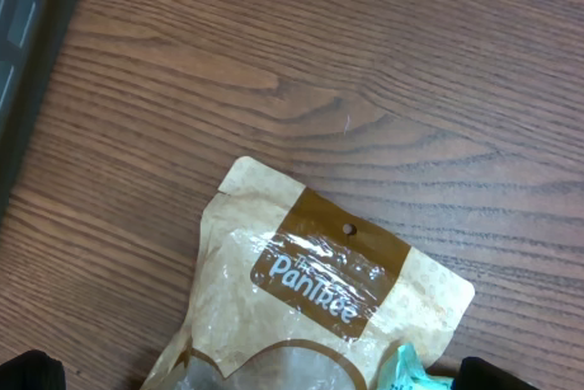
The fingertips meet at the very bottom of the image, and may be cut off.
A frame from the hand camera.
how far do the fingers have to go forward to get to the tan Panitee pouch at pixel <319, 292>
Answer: 11.4 centimetres more.
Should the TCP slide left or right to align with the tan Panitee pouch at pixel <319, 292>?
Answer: That's right.
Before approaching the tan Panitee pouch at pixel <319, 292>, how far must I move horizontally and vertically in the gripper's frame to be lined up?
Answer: Move the gripper 3.6 centimetres to the right and 5.7 centimetres down.
